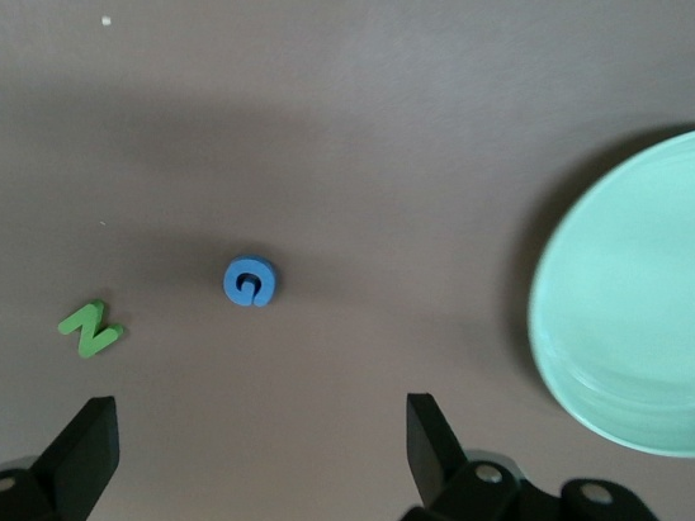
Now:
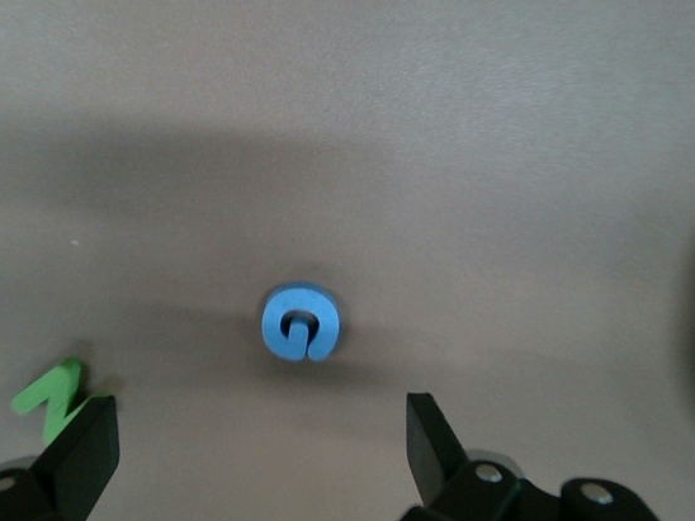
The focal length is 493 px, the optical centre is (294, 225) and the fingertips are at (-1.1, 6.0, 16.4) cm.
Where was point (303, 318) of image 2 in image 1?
[251, 278]
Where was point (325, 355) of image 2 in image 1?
[265, 303]
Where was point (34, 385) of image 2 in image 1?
[72, 317]
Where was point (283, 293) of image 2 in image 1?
[238, 261]
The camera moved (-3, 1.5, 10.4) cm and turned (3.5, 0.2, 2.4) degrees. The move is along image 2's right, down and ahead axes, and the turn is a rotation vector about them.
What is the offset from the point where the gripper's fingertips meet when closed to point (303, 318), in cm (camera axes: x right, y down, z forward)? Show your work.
Match in image 1: (251, 278)
Lens distortion: small
Corrected for the turn = (251, 278) rotated by (-3.5, -0.2, -2.4) degrees = (252, 311)
Parallax in x = 252 - 303 = -51 px
Pixels from centre = 252 - 294 = -42 px
Depth = (focal length * move right - pixels from centre * move ahead) / parallax = (493 * (-3) - (-42) * 10.4) / (-51) = (-1479 - (-436.8)) / (-51) = -1042.2 / (-51) = 20.4 cm
Right of the camera = (x - centre x) * depth / focal length = (303 - 294) * 20.4 / 493 = 0.4 cm
Down from the camera = (y - centre y) * depth / focal length = (318 - 225) * 20.4 / 493 = 3.8 cm
From the fingertips = (right, down, depth) - fingertips = (0.4, 3.8, 20.4) - (-1.1, 6.0, 16.4) = (1.5, -2.2, 4.0) cm
If I closed now, would that point be between the fingertips? no
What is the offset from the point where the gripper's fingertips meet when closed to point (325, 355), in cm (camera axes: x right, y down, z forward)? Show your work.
Match in image 1: (265, 303)
Lens distortion: small
Corrected for the turn = (265, 303) rotated by (-3.5, -0.2, -2.4) degrees = (267, 335)
Parallax in x = 267 - 325 = -58 px
Pixels from centre = 267 - 294 = -27 px
Depth = (focal length * move right - pixels from centre * move ahead) / parallax = (493 * (-3) - (-27) * 10.4) / (-58) = (-1479 - (-280.8)) / (-58) = -1198.2 / (-58) = 20.7 cm
Right of the camera = (x - centre x) * depth / focal length = (325 - 294) * 20.7 / 493 = 1.3 cm
Down from the camera = (y - centre y) * depth / focal length = (355 - 225) * 20.7 / 493 = 5.5 cm
From the fingertips = (right, down, depth) - fingertips = (1.3, 5.5, 20.7) - (-1.1, 6.0, 16.4) = (2.4, -0.5, 4.3) cm
If I closed now, would that point be between the fingertips? no
